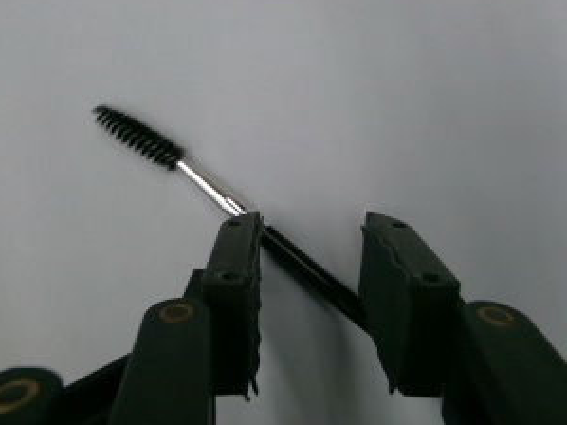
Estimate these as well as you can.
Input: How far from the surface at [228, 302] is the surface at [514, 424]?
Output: 1.6 in
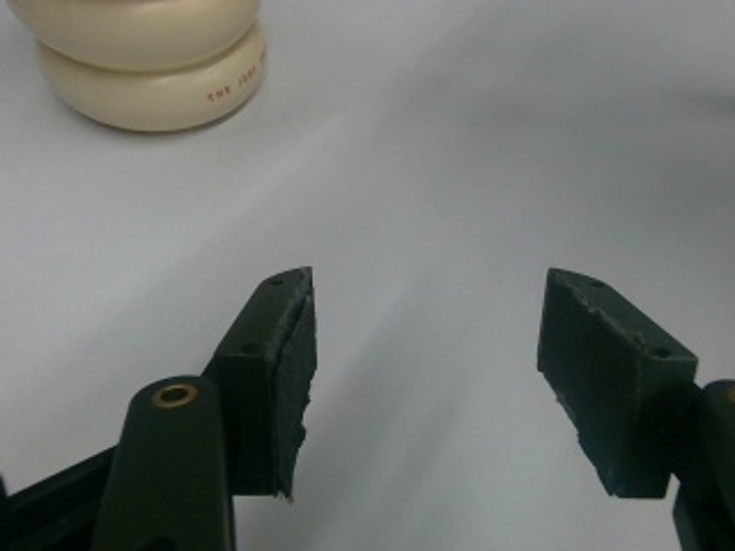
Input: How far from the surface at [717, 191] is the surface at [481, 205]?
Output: 5.6 in
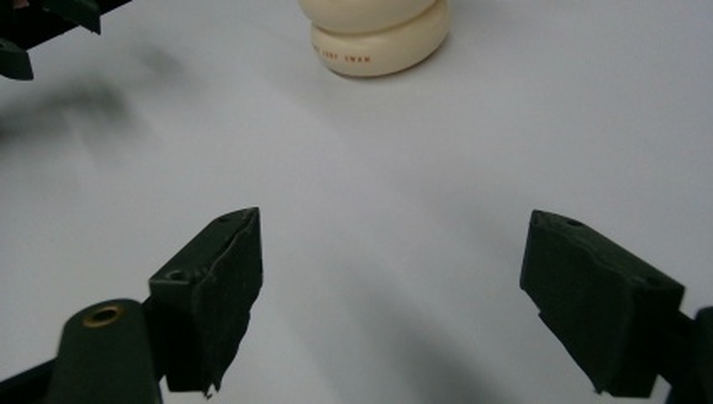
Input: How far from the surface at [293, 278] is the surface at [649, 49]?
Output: 9.6 in
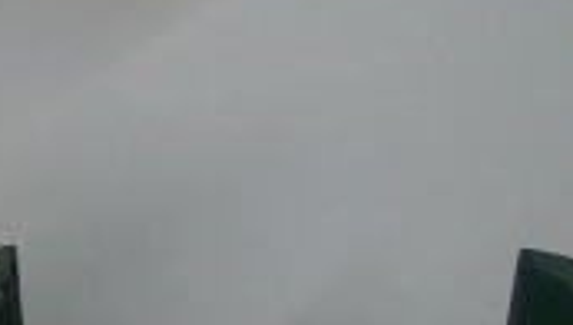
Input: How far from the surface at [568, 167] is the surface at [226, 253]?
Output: 4.4 in
